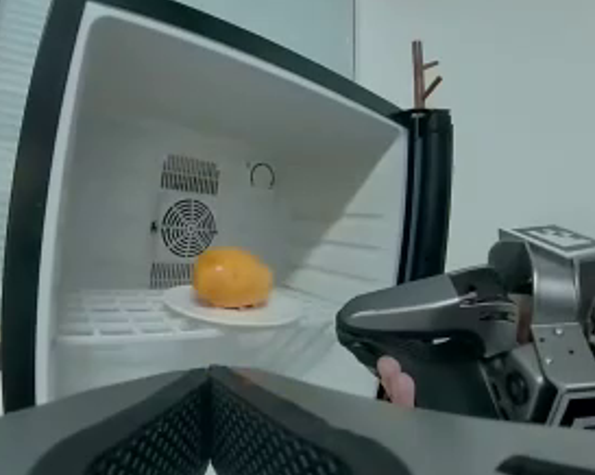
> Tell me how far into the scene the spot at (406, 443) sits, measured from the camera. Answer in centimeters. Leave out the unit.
7.1
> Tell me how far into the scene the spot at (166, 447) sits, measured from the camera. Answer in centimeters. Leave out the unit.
7.7
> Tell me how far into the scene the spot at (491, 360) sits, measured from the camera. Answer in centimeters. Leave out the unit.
18.5
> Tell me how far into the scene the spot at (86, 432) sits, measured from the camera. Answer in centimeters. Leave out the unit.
6.1
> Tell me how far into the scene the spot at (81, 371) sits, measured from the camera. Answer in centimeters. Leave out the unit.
21.0
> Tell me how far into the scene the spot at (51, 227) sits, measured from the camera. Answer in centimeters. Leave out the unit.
15.6
